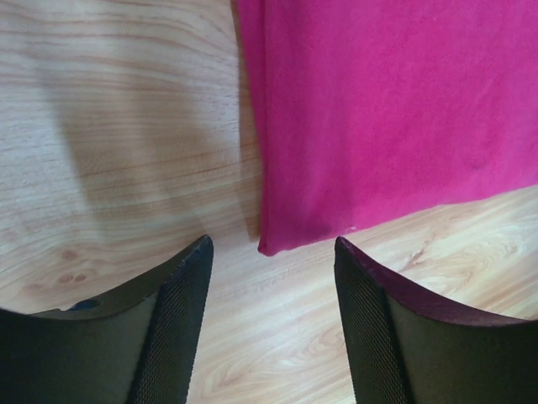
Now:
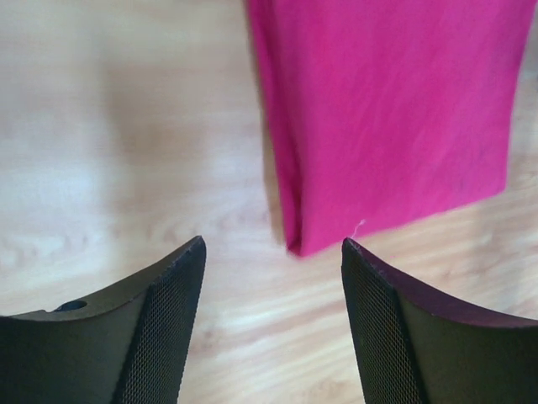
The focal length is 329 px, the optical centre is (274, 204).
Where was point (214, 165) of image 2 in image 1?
out of view
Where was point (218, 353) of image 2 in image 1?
hidden
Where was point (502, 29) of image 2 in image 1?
out of view
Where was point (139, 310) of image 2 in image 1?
on the gripper
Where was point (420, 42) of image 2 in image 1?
out of view
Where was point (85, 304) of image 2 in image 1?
on the gripper
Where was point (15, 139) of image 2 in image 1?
out of view
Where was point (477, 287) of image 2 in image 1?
out of view
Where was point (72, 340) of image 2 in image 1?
on the gripper
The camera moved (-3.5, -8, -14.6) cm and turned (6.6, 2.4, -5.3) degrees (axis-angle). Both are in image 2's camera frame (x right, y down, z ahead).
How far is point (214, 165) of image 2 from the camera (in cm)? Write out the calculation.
Same point in image 1: out of view, so can't triangulate
Depth ≈ 23.1 cm
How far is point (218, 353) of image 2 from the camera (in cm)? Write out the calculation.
Same point in image 1: hidden, so can't triangulate
Depth ≈ 27.9 cm
